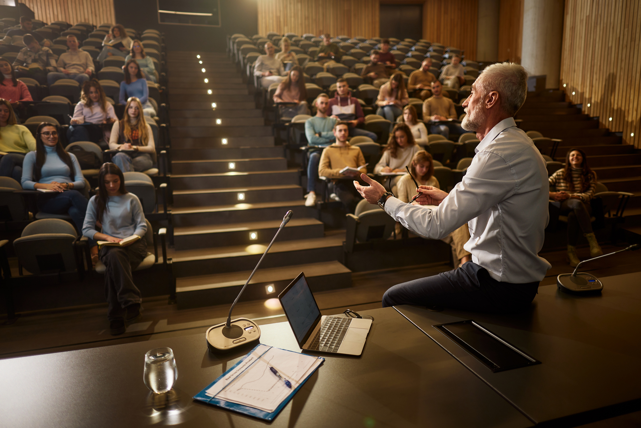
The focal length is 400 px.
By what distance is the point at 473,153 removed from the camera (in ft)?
14.9

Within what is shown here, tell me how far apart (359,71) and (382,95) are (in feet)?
8.16

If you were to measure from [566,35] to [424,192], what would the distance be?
23.6 ft

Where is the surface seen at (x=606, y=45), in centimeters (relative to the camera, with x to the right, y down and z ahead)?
(416, -245, 584)

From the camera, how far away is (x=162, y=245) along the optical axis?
2.71 m

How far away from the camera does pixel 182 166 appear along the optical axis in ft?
13.6

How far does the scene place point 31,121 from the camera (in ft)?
13.1

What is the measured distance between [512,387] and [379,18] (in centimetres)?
1141

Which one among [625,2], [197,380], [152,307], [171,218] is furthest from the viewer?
[625,2]

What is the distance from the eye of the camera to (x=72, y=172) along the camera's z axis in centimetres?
321

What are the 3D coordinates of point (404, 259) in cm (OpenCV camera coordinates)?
(70, 38, 338)

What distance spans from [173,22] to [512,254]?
33.1 feet

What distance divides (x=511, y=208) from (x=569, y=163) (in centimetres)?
316

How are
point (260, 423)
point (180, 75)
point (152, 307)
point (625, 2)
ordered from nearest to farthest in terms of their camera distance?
point (260, 423) → point (152, 307) → point (625, 2) → point (180, 75)

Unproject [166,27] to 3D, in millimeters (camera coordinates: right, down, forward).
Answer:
(-3550, -4303, 9242)

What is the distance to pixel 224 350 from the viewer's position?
105 centimetres

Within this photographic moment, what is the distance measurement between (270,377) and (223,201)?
298 centimetres

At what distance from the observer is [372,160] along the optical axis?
419 cm

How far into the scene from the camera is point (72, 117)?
4129 millimetres

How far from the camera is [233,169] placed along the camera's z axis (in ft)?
14.0

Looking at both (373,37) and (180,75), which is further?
(373,37)

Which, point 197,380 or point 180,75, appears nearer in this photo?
point 197,380

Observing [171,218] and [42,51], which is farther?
[42,51]
